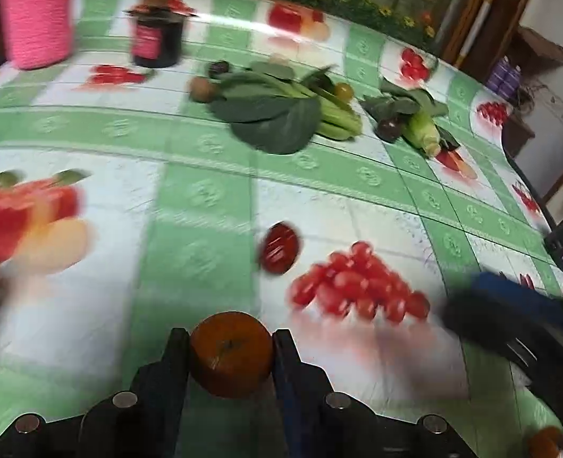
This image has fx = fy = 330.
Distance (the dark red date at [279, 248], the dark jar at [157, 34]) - 0.259 m
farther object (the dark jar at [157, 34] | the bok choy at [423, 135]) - the bok choy
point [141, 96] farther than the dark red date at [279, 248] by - 0.086 m
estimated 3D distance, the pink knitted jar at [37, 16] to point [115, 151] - 0.208 m
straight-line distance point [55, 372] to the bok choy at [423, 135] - 0.372 m
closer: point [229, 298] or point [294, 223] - point [229, 298]
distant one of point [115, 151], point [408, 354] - point [115, 151]
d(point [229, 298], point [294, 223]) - 0.067 m
